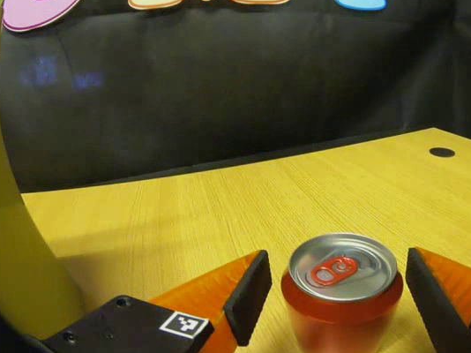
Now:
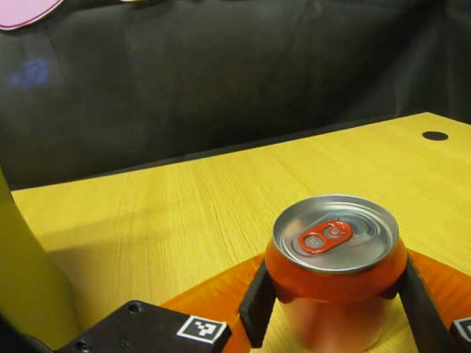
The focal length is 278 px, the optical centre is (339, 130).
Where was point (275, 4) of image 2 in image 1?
[287, 17]
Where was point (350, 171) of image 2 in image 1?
[359, 186]
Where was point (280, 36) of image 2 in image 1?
[292, 50]
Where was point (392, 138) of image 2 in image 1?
[400, 154]
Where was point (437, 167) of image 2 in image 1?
[442, 183]
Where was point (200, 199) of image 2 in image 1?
[212, 210]
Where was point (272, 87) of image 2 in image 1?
[282, 100]
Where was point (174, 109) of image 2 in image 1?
[184, 119]
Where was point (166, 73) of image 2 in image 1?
[177, 83]
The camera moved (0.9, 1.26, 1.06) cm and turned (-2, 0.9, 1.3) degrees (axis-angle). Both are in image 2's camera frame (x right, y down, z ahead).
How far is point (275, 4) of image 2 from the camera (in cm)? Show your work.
Match in image 1: (287, 17)
Lens distortion: too large to triangulate
Estimated depth ~ 53.6 cm
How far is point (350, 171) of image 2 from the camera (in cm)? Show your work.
Match in image 1: (359, 186)
Lens distortion: too large to triangulate
Estimated depth ~ 41.4 cm
